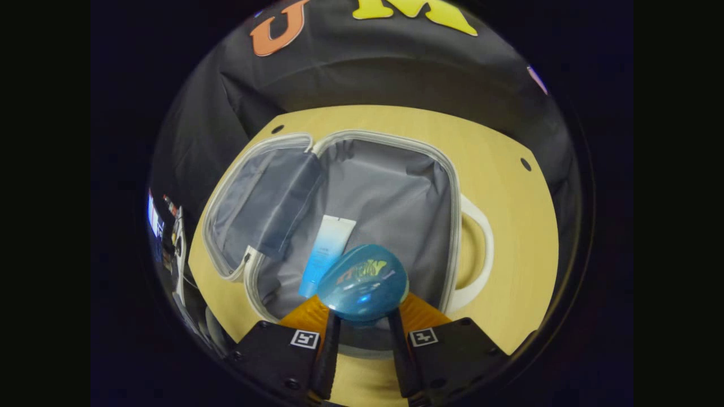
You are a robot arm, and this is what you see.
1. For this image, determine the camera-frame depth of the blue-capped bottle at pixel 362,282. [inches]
4.0
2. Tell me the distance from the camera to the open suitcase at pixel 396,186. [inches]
11.2
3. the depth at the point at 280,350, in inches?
2.1
